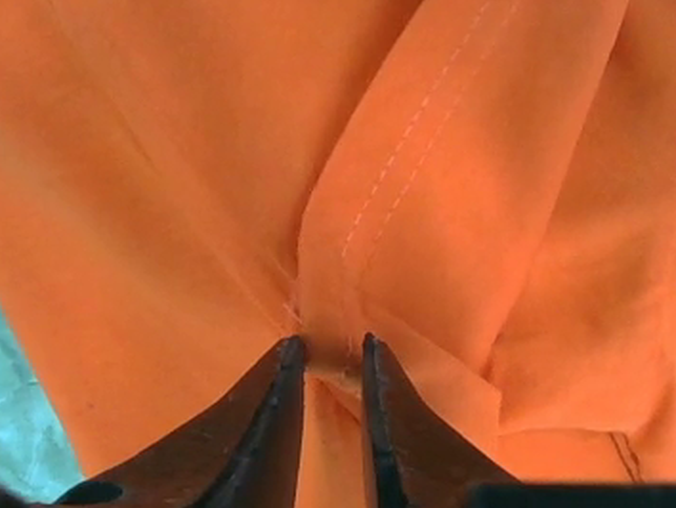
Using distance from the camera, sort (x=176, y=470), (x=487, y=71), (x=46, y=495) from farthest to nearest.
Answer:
(x=46, y=495)
(x=487, y=71)
(x=176, y=470)

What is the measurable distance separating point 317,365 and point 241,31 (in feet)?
0.252

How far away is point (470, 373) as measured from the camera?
0.557 feet

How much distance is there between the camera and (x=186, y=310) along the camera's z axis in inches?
6.98

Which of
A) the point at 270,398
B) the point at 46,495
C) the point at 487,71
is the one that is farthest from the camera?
the point at 46,495

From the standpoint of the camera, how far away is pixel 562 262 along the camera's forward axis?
0.581ft

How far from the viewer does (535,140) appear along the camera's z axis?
16.8 cm

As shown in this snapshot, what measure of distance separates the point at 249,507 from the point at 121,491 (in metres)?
0.023

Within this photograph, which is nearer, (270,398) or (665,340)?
(270,398)

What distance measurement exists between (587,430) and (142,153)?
124mm

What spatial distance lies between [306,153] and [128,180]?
4.1 centimetres

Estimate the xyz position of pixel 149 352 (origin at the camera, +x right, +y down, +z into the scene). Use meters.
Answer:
(-0.046, 0.024, 0.185)

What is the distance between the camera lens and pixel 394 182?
165mm

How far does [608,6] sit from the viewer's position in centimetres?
16.4

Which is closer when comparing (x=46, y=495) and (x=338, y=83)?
(x=338, y=83)

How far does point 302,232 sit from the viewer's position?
0.167 meters

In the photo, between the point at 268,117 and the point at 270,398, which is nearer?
the point at 270,398

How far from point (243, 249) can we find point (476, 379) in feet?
0.198

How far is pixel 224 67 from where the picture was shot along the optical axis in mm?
169

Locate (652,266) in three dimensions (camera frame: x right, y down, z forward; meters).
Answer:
(0.074, 0.003, 0.176)

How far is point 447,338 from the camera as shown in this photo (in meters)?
0.171

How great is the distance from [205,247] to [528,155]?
0.249 ft

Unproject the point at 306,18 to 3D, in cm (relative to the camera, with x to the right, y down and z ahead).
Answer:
(-0.7, -5.3, 16.9)
